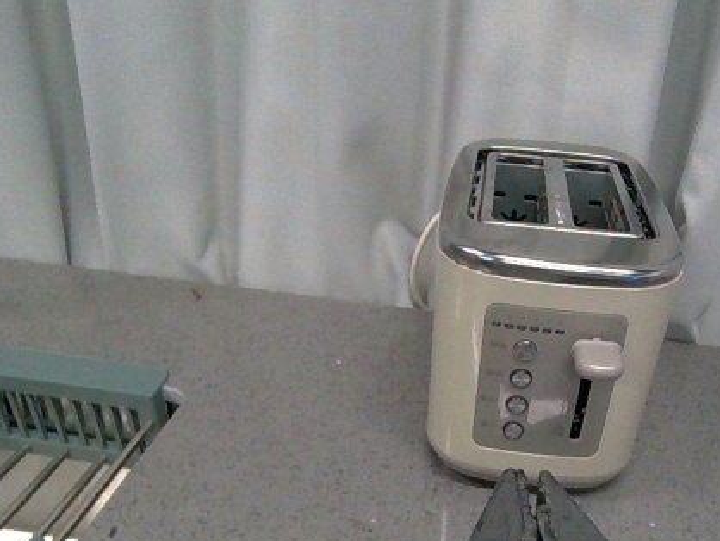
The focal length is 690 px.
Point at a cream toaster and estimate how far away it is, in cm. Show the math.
Location: (555, 254)
Edge pixels: (428, 301), (665, 324)
Size in the image = sqrt((665 - 428)^2 + (324 - 301)^2) = 238 px
Physical size ≈ 14.5 cm
Distance = focal length * physical size / size in the image = 690 * 14.5 / 238 = 42.0 cm
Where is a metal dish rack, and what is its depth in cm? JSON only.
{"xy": [16, 455], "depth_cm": 56.9}
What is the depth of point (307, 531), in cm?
44.4
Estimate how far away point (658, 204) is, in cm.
47.3
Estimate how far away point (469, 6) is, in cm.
54.3
